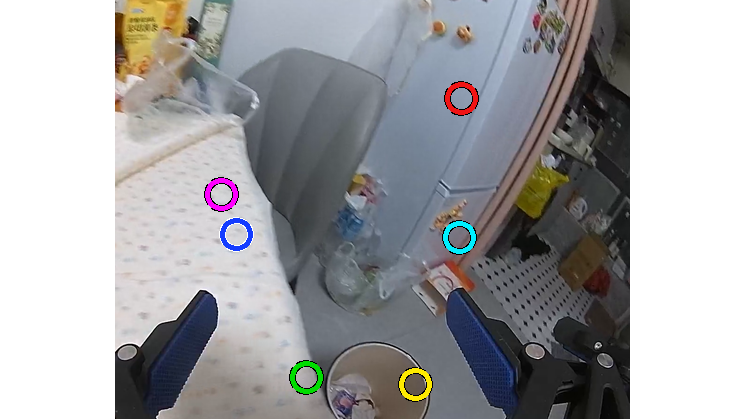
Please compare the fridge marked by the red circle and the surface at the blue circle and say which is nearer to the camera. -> the surface at the blue circle
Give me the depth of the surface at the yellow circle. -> 0.585 m
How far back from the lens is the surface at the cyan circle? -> 1.367 m
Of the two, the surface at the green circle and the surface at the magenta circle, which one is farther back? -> the surface at the magenta circle
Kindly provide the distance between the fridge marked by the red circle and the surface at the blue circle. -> 0.878 m
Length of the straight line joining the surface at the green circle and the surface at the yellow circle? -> 0.484 m
